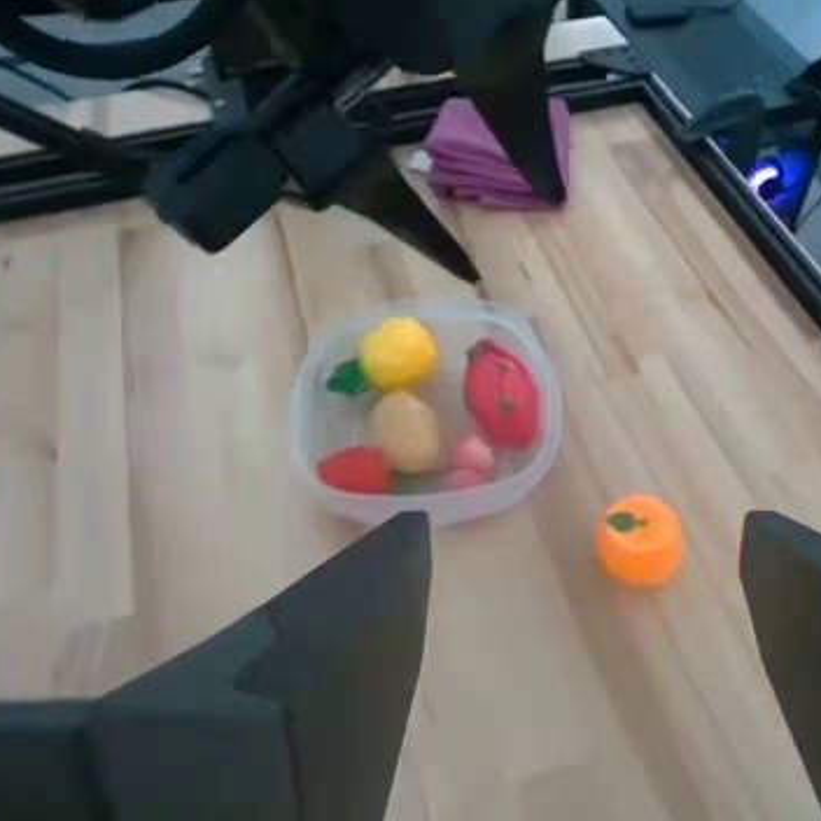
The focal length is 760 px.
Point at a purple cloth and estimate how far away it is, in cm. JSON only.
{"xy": [472, 176], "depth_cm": 68.2}
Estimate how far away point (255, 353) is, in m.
0.580
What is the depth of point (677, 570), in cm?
48.1
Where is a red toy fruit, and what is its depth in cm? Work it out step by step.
Pixel: (502, 402)
Edge pixels: (502, 348), (502, 444)
Size in the image = 444 - 348 = 96 px
True size: about 6.5 cm
Depth = focal length * true size / size in the image = 760 * 6.5 / 96 = 51.5 cm
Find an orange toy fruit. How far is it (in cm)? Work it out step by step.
Pixel: (642, 544)
Edge pixels: (641, 495), (641, 586)
Size in the image = 586 - 495 = 91 px
True size: about 5.4 cm
Depth = focal length * true size / size in the image = 760 * 5.4 / 91 = 45.1 cm
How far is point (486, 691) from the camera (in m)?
0.433
